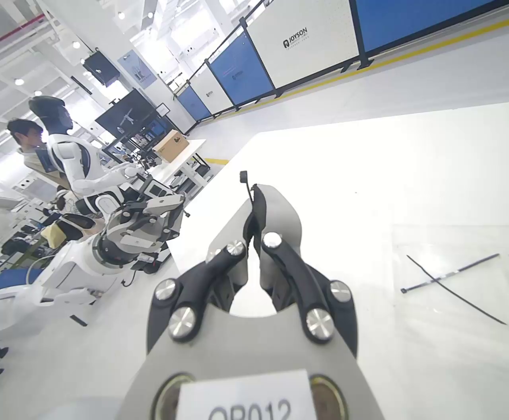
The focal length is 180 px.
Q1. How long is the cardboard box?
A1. Around 1 foot.

